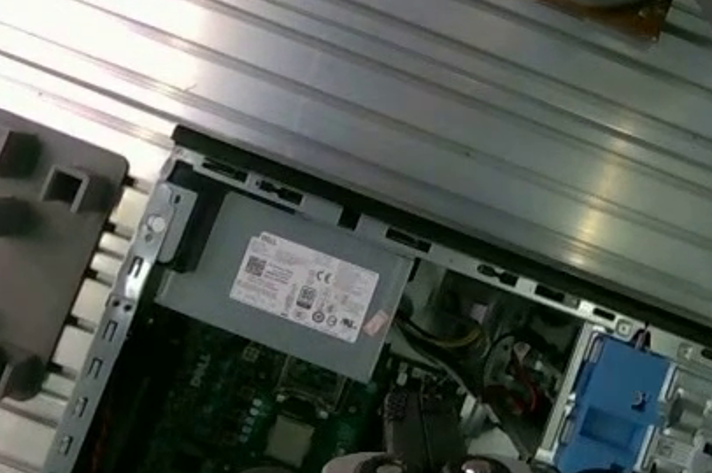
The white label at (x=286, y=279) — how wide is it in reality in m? The breadth of the white label at (x=286, y=279) is about 0.042m.
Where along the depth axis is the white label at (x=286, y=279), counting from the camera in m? From where the picture was taken, the white label at (x=286, y=279) is about 0.406m away.
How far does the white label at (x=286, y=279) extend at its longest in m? The actual length of the white label at (x=286, y=279) is close to 0.078m.
